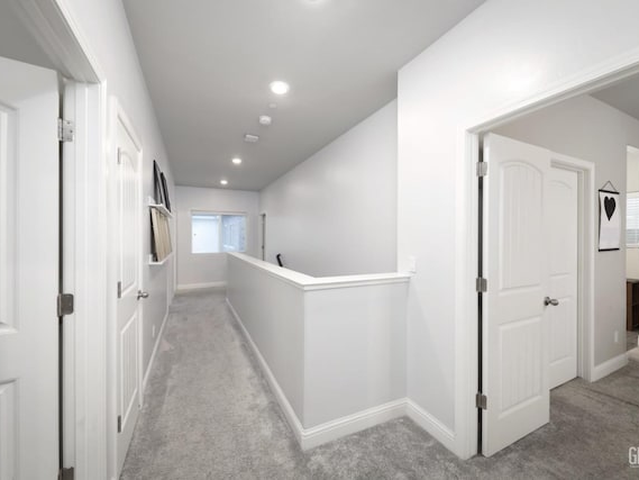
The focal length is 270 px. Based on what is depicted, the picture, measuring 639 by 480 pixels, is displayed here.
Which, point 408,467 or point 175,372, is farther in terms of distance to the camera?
point 175,372

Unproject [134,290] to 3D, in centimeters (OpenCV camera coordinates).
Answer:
(-124, 34, 180)

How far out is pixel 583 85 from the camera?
3.97 feet

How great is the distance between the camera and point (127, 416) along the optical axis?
1.60 meters

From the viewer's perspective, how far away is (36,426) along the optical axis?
1.05 metres

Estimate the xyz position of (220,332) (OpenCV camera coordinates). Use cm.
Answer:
(-137, 127, 374)

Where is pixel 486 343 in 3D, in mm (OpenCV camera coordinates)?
(1026, 635, 1705)

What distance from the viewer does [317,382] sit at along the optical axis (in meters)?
1.79

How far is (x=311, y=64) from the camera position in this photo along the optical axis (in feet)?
7.02

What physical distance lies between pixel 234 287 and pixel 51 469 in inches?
133

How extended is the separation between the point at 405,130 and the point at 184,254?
6.44 metres

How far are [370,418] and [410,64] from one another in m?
2.62

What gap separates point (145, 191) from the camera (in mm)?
2348

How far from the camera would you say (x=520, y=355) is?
183cm

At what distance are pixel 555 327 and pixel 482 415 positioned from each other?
1.36 meters

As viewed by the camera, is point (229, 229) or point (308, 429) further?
point (229, 229)

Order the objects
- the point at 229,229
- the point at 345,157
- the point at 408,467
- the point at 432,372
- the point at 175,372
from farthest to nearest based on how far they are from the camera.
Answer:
the point at 229,229, the point at 345,157, the point at 175,372, the point at 432,372, the point at 408,467

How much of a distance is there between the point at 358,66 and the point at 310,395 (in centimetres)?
244

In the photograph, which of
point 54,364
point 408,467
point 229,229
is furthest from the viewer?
point 229,229

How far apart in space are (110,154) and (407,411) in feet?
8.25

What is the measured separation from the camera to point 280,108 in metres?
2.85

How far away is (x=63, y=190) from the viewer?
114 cm

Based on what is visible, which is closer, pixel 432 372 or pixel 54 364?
pixel 54 364
